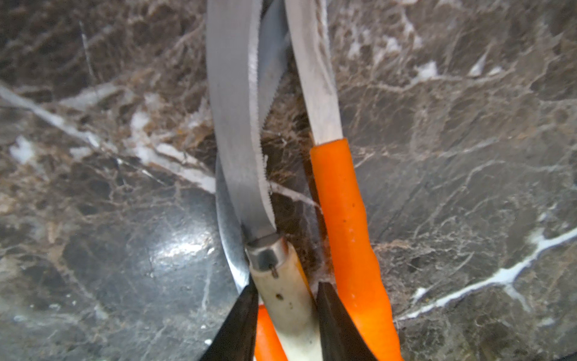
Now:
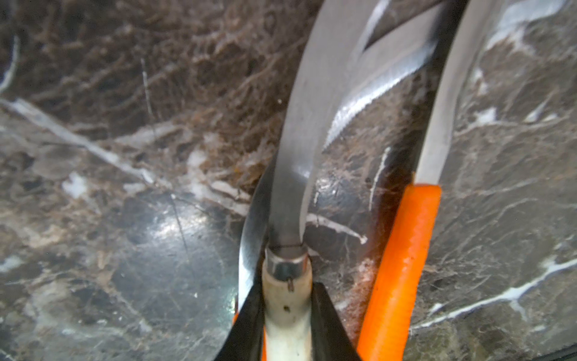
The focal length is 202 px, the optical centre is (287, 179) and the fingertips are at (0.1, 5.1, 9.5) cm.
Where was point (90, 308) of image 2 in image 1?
[42, 289]
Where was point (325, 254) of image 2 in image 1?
[285, 227]
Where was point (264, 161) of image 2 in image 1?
[207, 122]
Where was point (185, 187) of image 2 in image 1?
[130, 151]
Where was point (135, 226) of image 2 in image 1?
[84, 194]
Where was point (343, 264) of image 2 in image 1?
[305, 238]
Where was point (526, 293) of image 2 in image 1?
[520, 276]
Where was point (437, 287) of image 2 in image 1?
[416, 267]
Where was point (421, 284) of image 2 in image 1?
[396, 263]
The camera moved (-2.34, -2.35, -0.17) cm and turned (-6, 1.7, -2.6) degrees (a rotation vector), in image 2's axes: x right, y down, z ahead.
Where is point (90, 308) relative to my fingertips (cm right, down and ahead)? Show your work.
Same point in image 1: (42, 289)
Lens distortion: small
Corrected for the turn = (42, 289) rotated by (6, -1.7, 2.6) degrees = (35, 255)
Shift in x = 35 - 90 = -55 px
Pixels from centre = 35 - 287 = -252 px
Depth = (focal length × move right - pixels from centre × move ahead) / shift = (202 × (-2.34) - (-252) × (-0.17)) / (-55) = (-472.68 - 42.84) / (-55) = -515.52 / (-55) = 9.4 cm
Right of the camera ≈ -9.2 cm
Down from the camera ≈ 5.6 cm
From the fingertips = (right, down, depth) - fingertips = (-9.2, 5.6, 9.4) - (0.1, 5.1, 9.5) = (-9.3, 0.5, -0.1) cm
Is that point where the fingertips would close? no
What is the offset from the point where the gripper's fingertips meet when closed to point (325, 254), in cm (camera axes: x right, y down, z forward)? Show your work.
Same point in image 1: (285, 227)
Lens distortion: small
Corrected for the turn = (285, 227) rotated by (6, -1.7, 2.6) degrees = (277, 205)
Shift in y = 205 - 254 = -49 px
Pixels from centre = 205 - 179 = 26 px
Depth = (focal length × move down - pixels from centre × move ahead) / shift = (202 × (-2.35) - 26 × (-0.17)) / (-49) = (-474.7 - (-4.42)) / (-49) = -470.28 / (-49) = 9.6 cm
Right of the camera ≈ 1.8 cm
Down from the camera ≈ 3.3 cm
From the fingertips = (right, down, depth) - fingertips = (1.8, 3.3, 9.6) - (0.1, 5.1, 9.5) = (1.7, -1.8, 0.1) cm
Is that point where the fingertips would close? maybe
